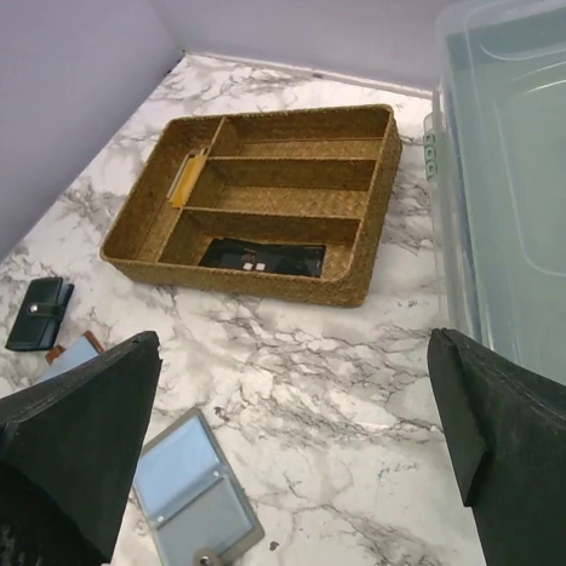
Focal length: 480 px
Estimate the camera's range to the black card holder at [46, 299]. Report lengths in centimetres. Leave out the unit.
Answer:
66.7
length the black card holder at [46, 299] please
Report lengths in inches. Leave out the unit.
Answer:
4.2
